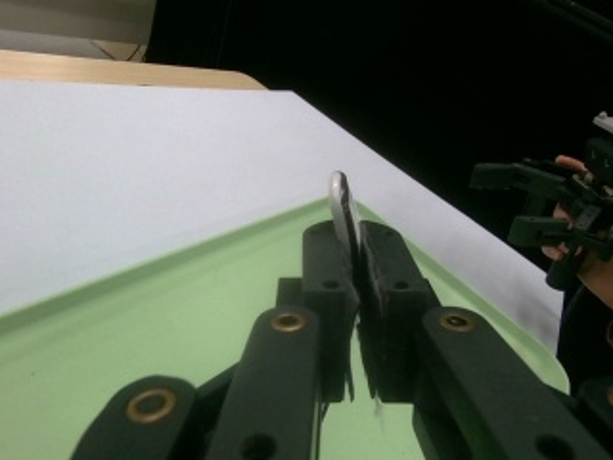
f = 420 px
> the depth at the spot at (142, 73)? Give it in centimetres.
52.7 centimetres.
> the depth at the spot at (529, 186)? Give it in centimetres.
40.6 centimetres.
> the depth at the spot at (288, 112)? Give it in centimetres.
59.5 centimetres.
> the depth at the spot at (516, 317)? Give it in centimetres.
42.4 centimetres.
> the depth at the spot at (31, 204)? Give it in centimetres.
25.5 centimetres.
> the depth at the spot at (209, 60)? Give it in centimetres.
146.4 centimetres.
